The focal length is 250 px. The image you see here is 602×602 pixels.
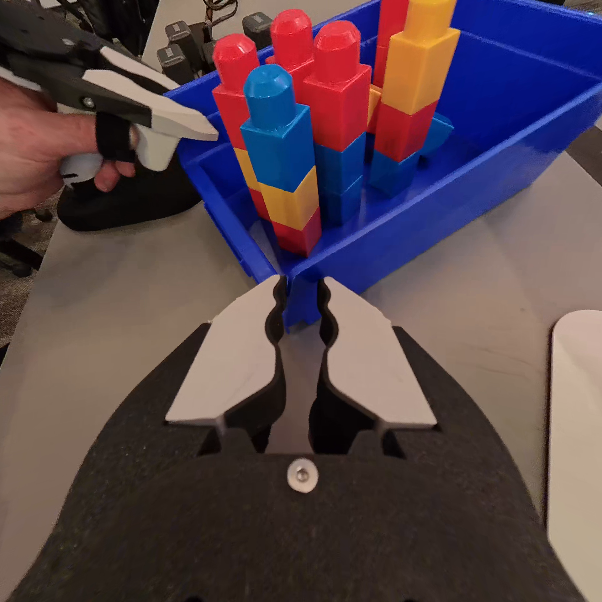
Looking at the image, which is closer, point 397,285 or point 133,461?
point 133,461

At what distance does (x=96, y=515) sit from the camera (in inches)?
1.83

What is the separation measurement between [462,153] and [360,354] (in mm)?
300

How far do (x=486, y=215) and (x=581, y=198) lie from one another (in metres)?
0.085

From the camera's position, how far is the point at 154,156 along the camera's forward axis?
22.1 centimetres

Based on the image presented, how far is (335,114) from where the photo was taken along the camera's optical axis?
0.518 ft

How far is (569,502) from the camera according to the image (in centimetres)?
14.2

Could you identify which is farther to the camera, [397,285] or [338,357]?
[397,285]

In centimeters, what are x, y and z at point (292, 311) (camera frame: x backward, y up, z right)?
(-16.6, -0.7, -0.6)

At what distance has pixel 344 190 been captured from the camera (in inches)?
8.06

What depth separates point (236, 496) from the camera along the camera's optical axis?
0.046 metres

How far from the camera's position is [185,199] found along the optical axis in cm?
28.6

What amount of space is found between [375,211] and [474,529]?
244 millimetres

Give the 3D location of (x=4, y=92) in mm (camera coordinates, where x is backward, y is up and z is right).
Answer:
(-172, 142, -202)

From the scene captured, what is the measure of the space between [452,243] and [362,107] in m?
0.138

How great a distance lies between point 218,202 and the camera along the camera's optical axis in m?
0.204

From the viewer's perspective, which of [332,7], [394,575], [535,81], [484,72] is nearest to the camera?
[394,575]
